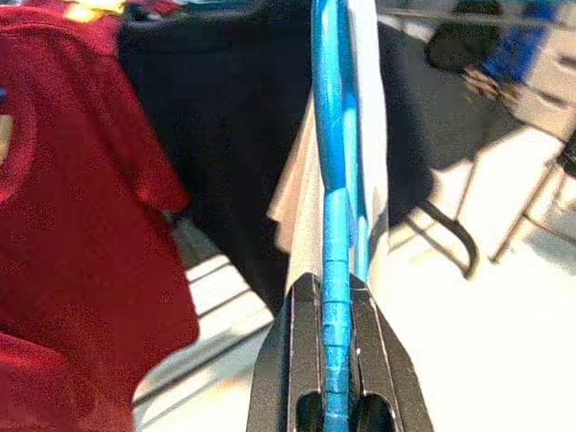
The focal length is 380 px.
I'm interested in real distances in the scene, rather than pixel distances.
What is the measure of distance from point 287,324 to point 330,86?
0.08 metres

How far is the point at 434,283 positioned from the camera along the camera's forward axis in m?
0.98

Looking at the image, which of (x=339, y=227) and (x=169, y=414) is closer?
(x=339, y=227)

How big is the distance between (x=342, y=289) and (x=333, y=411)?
25 millimetres

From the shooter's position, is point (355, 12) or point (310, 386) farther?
point (355, 12)

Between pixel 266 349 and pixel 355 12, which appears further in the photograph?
pixel 355 12

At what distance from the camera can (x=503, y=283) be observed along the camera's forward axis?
3.210 ft

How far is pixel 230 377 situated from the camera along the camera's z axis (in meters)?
0.86

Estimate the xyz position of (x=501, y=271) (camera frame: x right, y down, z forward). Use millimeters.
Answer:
(579, 151, 1008)

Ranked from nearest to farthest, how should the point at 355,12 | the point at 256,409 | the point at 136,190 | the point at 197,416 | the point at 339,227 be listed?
the point at 256,409 → the point at 339,227 → the point at 355,12 → the point at 136,190 → the point at 197,416

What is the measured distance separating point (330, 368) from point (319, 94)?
0.09 m

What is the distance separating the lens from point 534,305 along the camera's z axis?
94.6 cm

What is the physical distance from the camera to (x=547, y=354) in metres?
0.88

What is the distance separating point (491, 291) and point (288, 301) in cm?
103.6

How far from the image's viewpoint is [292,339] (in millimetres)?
77

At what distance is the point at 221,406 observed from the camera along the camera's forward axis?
0.82m

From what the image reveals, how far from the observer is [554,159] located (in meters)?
0.95

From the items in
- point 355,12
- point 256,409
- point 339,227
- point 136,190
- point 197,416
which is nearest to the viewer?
point 256,409

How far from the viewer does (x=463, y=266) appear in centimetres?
104.1

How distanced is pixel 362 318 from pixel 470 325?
955 millimetres

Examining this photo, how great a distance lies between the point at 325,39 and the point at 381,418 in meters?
0.12

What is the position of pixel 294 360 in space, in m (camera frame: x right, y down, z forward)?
(0.001, 0.028, 0.072)

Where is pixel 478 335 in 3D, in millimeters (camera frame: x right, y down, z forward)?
(457, 286, 892)
